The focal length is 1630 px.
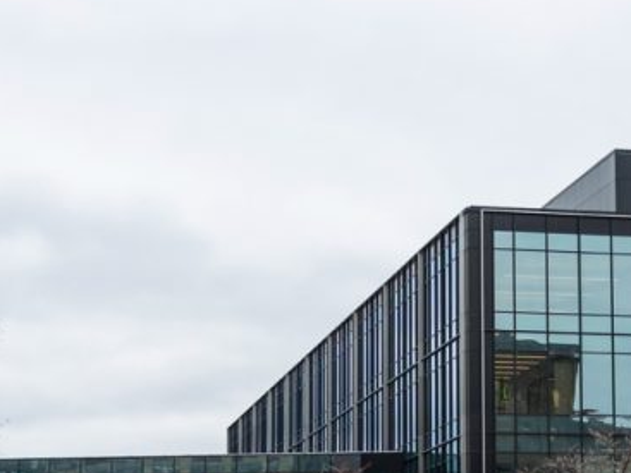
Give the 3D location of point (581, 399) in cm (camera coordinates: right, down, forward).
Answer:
(945, 579, 5736)

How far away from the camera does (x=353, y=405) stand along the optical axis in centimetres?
7581

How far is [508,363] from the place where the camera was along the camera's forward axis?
5768 cm

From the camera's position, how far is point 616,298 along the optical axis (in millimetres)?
58888

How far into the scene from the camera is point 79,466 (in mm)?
65865

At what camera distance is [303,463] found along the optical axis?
66.4 meters

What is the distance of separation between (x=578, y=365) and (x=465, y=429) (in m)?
4.75

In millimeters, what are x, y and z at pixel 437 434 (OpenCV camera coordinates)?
(4550, 7400, 60855)

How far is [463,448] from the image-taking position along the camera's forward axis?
5694 centimetres

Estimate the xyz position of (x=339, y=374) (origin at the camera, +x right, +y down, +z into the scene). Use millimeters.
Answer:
(1164, 6689, 79614)

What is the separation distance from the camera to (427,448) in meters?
62.1

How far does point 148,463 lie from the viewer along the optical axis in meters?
66.3

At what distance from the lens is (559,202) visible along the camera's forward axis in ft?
245
